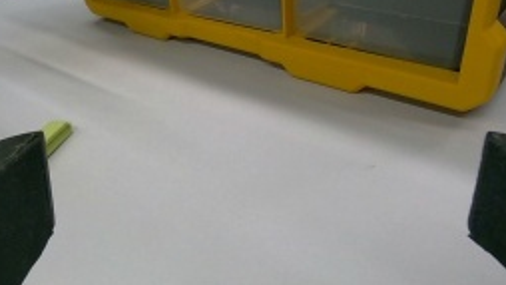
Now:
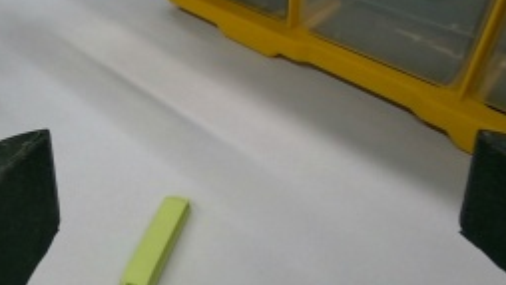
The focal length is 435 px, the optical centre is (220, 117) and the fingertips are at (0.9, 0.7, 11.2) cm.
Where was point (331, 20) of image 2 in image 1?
[209, 5]
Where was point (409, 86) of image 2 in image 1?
[253, 35]
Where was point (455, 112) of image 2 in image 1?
[284, 46]
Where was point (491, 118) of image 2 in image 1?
[308, 46]
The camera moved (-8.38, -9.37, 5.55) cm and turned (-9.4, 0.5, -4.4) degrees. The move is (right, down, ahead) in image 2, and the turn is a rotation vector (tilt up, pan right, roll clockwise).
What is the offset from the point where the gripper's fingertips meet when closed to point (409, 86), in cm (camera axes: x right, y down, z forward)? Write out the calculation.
Same point in image 1: (253, 35)
Lens distortion: small
Corrected for the turn = (253, 35) rotated by (9.4, -0.5, 4.4) degrees = (260, -39)
Parallax in x = 260 − 409 = -149 px
Pixels from centre = 260 − 220 = 40 px
Depth = (focal length × move right − pixels from centre × move ahead) / parallax = (435 × (-8.38) − 40 × 5.55) / (-149) = (-3645.3 − 222) / (-149) = -3867.3 / (-149) = 26.0 cm
Right of the camera = (x − centre x) × depth / focal length = (409 − 220) × 26.0 / 435 = 11.3 cm
Down from the camera = (y − centre y) × depth / focal length = (86 − 117) × 26.0 / 435 = -1.9 cm
From the fingertips = (right, down, depth) − fingertips = (11.3, -1.9, 26.0) − (0.9, 0.7, 11.2) = (10.4, -2.6, 14.8) cm
Between the fingers? no
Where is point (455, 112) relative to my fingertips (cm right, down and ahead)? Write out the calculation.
Same point in image 1: (284, 46)
Lens distortion: small
Corrected for the turn = (284, 46) rotated by (9.4, -0.5, 4.4) degrees = (291, -24)
Parallax in x = 291 − 455 = -164 px
Pixels from centre = 291 − 220 = 71 px
Depth = (focal length × move right − pixels from centre × move ahead) / parallax = (435 × (-8.38) − 71 × 5.55) / (-164) = (-3645.3 − 394.05) / (-164) = -4039.35 / (-164) = 24.6 cm
Right of the camera = (x − centre x) × depth / focal length = (455 − 220) × 24.6 / 435 = 13.3 cm
Down from the camera = (y − centre y) × depth / focal length = (112 − 117) × 24.6 / 435 = -0.3 cm
From the fingertips = (right, down, depth) − fingertips = (13.3, -0.3, 24.6) − (0.9, 0.7, 11.2) = (12.4, -1.0, 13.4) cm
Between the fingers? no
